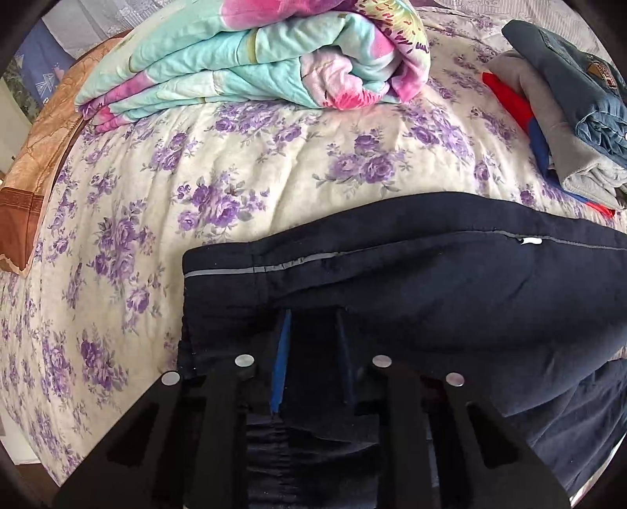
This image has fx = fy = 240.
<question>what depth is the floral bedspread at (x=234, y=165) at
Answer in m.</question>
<answer>0.156 m</answer>
<question>Depth reading at pixel (x=417, y=318) in m?</question>
<answer>0.108 m</answer>
<question>What's the camera depth reading for pixel (x=298, y=263) in m?</question>
<answer>0.117 m</answer>
